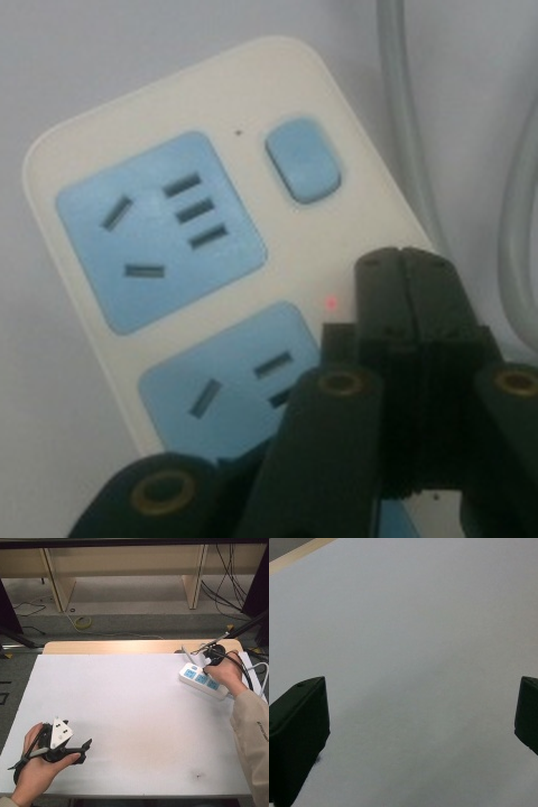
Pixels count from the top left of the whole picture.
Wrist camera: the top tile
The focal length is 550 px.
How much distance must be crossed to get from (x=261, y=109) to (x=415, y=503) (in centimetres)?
8.3

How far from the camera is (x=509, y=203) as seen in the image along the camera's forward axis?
4.96 inches

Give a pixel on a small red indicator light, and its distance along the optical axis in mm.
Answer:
(331,299), 110 mm

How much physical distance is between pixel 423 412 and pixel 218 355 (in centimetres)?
4.8

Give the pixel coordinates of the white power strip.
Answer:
[198, 258]

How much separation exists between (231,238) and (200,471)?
0.061 meters

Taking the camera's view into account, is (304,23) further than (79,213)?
Yes

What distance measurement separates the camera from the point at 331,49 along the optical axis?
0.158 meters

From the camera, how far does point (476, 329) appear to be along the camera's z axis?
0.247 ft

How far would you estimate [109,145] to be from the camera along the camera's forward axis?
12.5 cm

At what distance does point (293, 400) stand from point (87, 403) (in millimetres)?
90

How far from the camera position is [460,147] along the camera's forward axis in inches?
5.91

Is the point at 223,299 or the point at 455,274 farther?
the point at 223,299

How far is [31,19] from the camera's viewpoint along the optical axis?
6.58 inches

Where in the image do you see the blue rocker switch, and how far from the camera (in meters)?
(304, 160), 0.115 meters

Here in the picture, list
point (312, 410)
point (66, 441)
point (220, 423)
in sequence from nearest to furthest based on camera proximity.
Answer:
point (312, 410) < point (220, 423) < point (66, 441)

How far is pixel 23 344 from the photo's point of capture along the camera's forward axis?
5.83 inches

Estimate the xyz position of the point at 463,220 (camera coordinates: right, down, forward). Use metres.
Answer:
(0.054, -0.013, 0.146)

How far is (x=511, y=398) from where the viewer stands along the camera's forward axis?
65 mm

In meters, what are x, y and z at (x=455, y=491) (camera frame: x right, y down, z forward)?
(0.029, 0.034, 0.082)
